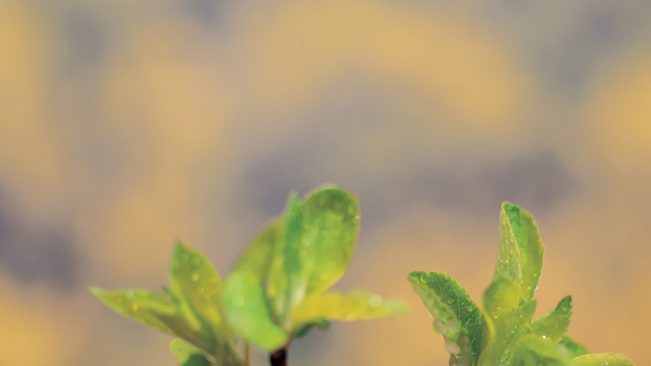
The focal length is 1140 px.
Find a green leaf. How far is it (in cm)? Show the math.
Position in the image: (314, 246)
Endpoints: (282, 319), (339, 189)
Size in pixels = √((339 − 282)² + (319 − 189)²) = 142 px
Actual size ≈ 1.7 cm
Depth = focal length × actual size ÷ size in pixels = 1140 × 1.7 ÷ 142 = 13.6 cm
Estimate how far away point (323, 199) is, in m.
0.138
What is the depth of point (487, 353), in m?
0.150
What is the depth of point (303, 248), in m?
0.138
